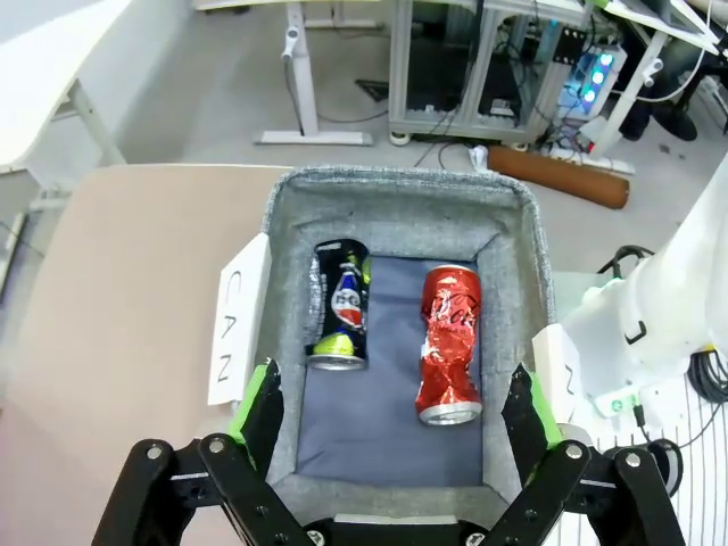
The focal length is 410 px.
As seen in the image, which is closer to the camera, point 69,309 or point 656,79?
point 69,309

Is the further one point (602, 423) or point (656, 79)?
point (656, 79)

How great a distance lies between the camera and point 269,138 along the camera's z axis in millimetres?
1507

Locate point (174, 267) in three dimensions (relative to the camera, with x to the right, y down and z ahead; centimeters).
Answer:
(-20.6, -1.2, 41.8)

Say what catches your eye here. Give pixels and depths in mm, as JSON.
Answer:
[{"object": "red can", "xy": [446, 345], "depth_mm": 331}, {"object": "dark can", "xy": [342, 305], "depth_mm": 349}, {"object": "basket", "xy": [398, 188], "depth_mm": 356}]

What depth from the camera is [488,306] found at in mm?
379

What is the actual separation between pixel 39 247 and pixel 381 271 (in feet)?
5.68

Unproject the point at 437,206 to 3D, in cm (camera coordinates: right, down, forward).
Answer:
(6.9, -6.8, 37.7)

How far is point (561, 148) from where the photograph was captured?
1.52 m

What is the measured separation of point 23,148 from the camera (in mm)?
521

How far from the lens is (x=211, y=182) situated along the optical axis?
1.537 ft

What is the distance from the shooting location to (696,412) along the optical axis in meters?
0.46

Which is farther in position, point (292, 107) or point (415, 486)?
point (292, 107)

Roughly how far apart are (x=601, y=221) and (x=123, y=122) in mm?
2097

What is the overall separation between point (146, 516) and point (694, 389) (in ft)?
2.30

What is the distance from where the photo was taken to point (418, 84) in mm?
1488

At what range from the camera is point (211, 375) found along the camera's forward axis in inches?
13.12

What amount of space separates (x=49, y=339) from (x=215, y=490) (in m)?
0.44
